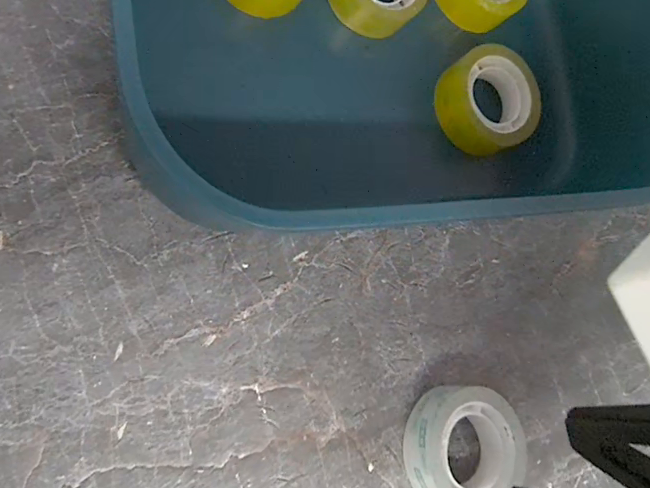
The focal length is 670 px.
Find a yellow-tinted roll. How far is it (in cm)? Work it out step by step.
Location: (495, 66)
Opposite edges: (464, 55), (510, 147)
Span in the image = sqrt((510 - 464)^2 + (147 - 55)^2) = 103 px
True span: about 4.4 cm
Depth = focal length * true span / span in the image = 670 * 4.4 / 103 = 28.6 cm
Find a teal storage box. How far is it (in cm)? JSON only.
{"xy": [282, 129], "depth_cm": 27.9}
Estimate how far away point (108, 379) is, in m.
0.232
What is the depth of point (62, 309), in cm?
23.2
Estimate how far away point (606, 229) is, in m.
0.343
